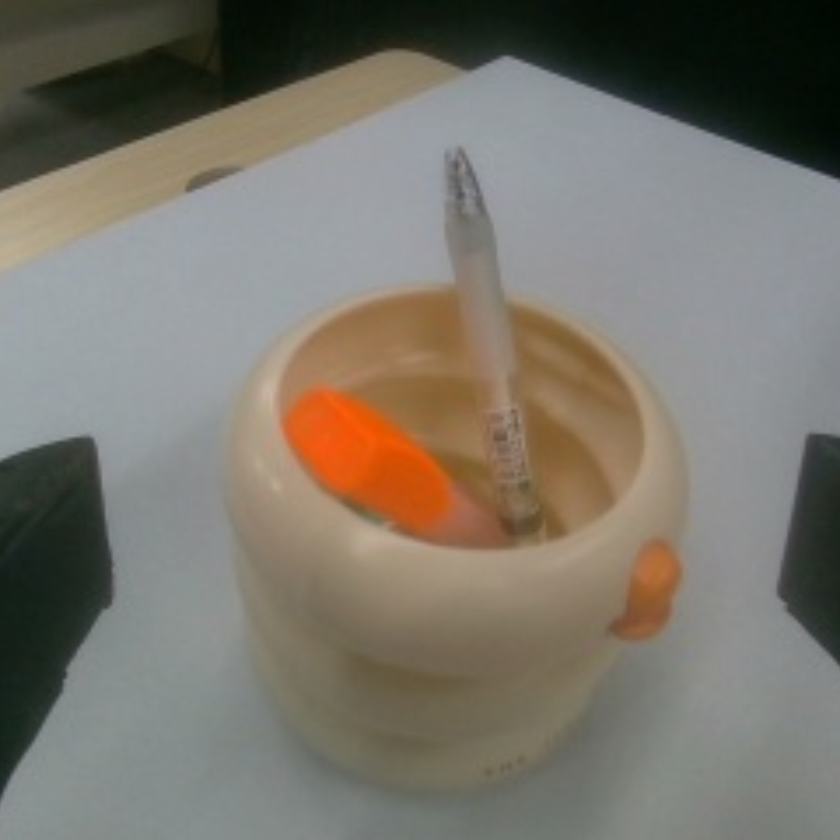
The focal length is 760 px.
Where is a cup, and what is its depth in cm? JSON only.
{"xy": [435, 649], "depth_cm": 13.9}
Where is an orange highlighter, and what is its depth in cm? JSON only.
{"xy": [369, 463], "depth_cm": 14.9}
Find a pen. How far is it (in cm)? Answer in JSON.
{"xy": [467, 218], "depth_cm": 17.2}
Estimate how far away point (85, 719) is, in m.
0.21
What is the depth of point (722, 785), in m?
0.21
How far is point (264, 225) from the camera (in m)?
0.38
